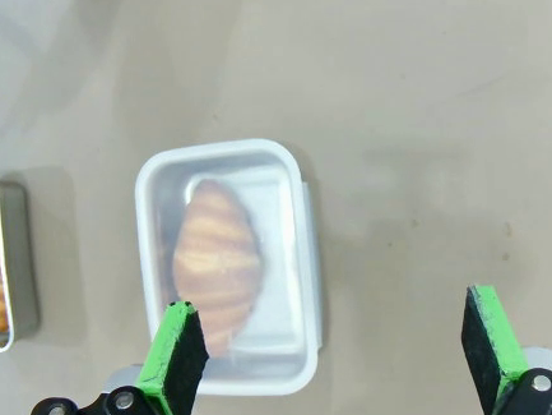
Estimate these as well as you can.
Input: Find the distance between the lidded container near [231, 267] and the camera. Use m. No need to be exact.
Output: Around 0.37 meters.
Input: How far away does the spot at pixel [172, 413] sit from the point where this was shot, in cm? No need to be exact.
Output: It's 10 centimeters away.
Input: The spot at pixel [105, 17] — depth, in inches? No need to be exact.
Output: Estimated at 17 inches.
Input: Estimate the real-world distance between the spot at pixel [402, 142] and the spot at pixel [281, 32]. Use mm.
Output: Just about 143 millimeters.
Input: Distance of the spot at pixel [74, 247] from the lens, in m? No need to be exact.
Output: Roughly 0.44 meters.
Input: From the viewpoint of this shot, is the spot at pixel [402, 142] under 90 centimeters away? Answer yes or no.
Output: yes
